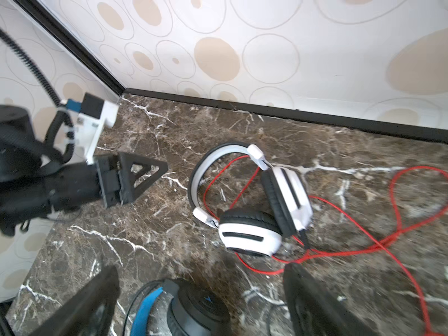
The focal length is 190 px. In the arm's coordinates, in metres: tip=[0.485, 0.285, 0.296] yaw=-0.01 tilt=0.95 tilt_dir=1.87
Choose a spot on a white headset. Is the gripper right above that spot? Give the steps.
White headset: at (250, 235)
Spot straight below the gripper: (262, 259)
Error right in the picture ≈ -0.002 m
Error up in the picture ≈ 0.031 m
Picture right, in the arm's axes = (cos(yaw), sin(yaw)) = (cos(-0.01), sin(-0.01)) = (1.000, -0.010)
Picture up, in the arm's axes = (-sin(yaw), cos(yaw)) = (0.010, 1.000)
Move = error right * picture right + error up * picture up = -0.002 * (1.000, -0.010) + 0.031 * (0.010, 1.000) = (-0.002, 0.031) m
Target = tip + move = (0.485, 0.285) + (-0.002, 0.031) = (0.483, 0.316) m
Distance to move = sqrt((-0.002)^2 + 0.031^2) = 0.031 m
Lined up (within 0.02 m)? 0.031 >= 0.02, so no
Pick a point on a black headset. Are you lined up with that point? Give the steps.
Black headset: at (189, 308)
Spot straight below the gripper: (262, 259)
Error right in the picture ≈ -0.099 m
Error up in the picture ≈ -0.058 m
Picture right, in the arm's axes = (cos(yaw), sin(yaw)) = (cos(-0.01), sin(-0.01)) = (1.000, -0.010)
Picture up, in the arm's axes = (-sin(yaw), cos(yaw)) = (0.010, 1.000)
Move = error right * picture right + error up * picture up = -0.099 * (1.000, -0.010) + (-0.058) * (0.010, 1.000) = (-0.100, -0.057) m
Target = tip + move = (0.485, 0.285) + (-0.100, -0.057) = (0.385, 0.228) m
Distance to move = sqrt((-0.100)^2 + (-0.057)^2) = 0.115 m
Lined up (within 0.02 m)? 0.115 >= 0.02, so no
